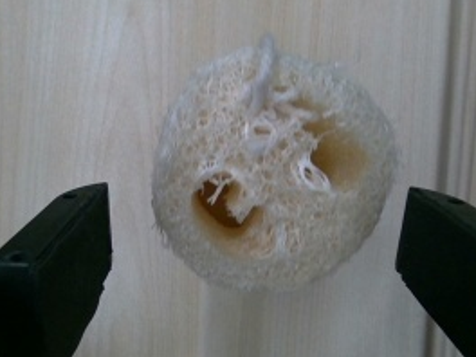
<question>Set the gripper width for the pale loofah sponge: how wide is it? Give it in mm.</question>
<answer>58 mm</answer>
